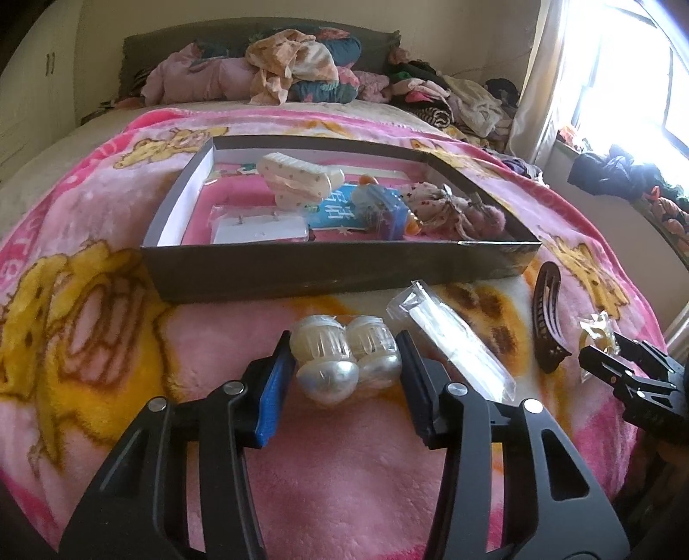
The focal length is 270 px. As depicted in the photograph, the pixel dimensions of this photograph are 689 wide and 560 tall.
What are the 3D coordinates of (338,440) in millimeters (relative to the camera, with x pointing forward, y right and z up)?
(99, -2, -72)

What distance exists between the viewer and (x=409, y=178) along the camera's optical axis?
0.339 m

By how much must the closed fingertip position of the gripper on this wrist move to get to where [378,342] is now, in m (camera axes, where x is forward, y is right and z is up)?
(-0.027, 0.014, 0.008)

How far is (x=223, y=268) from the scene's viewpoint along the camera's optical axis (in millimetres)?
123

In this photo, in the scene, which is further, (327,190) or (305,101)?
(305,101)

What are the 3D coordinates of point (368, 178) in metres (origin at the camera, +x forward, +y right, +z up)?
(0.237, 0.023, 0.090)

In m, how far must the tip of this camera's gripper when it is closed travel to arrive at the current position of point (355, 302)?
0.032

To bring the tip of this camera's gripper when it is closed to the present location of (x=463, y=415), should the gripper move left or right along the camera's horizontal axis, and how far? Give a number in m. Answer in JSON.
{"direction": "right", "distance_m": 0.034}

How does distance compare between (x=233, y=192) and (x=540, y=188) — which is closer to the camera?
(x=233, y=192)

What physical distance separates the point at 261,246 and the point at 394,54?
2.130 meters

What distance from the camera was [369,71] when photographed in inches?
59.73

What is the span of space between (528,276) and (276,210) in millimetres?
237

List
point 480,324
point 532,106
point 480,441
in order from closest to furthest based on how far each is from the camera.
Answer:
1. point 480,441
2. point 480,324
3. point 532,106

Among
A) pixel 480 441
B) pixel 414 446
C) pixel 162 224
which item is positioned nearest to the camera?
pixel 480 441

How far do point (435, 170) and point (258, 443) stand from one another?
370 millimetres

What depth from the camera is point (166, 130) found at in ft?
1.315

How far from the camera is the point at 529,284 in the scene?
0.205 metres

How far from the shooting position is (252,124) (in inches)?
17.38

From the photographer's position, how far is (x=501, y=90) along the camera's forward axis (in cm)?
142.9

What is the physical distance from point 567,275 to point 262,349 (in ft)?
1.038

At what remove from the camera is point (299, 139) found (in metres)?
0.295

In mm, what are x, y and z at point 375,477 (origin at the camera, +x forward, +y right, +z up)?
(89, 14, -87)

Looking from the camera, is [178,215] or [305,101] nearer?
[178,215]

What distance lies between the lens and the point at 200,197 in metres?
0.216

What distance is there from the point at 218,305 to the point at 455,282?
0.526 ft

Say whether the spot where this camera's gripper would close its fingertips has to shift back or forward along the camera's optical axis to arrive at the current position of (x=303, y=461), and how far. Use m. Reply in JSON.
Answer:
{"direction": "back", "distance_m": 0.041}

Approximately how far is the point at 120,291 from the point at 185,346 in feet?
0.229
